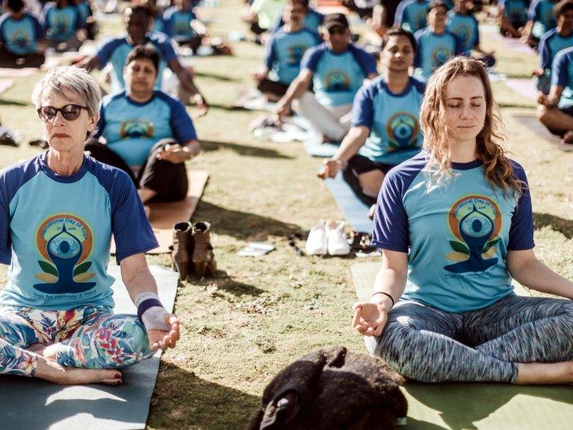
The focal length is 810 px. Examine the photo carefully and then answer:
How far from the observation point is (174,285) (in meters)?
5.33

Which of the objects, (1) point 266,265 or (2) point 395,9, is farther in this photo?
(2) point 395,9

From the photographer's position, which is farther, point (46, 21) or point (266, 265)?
point (46, 21)

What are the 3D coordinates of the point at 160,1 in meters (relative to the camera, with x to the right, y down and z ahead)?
(-2.96, -5.02, 19.07)

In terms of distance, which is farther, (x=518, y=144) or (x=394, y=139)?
(x=518, y=144)

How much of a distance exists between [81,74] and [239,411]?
1.78 m

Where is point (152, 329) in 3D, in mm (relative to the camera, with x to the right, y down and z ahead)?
(-599, 510, 3607)

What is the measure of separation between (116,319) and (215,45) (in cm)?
1338

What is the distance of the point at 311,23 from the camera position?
500 inches

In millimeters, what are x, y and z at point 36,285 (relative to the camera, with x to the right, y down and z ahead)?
(-1240, 349, 3988)

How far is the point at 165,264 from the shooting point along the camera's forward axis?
578cm

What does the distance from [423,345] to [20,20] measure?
40.1ft

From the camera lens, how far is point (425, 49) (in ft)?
36.4

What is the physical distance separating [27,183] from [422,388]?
2.15m

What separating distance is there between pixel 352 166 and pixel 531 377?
11.3ft

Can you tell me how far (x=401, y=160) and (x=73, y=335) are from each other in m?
3.84

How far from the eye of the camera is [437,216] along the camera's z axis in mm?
4067

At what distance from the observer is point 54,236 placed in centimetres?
392

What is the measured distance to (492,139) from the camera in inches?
164

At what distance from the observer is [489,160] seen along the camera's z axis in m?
4.08

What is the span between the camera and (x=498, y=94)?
12207 millimetres

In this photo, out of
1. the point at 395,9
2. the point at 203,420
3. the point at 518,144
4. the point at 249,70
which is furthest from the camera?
the point at 395,9

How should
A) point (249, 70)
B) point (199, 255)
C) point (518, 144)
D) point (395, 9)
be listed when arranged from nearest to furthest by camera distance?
point (199, 255)
point (518, 144)
point (249, 70)
point (395, 9)
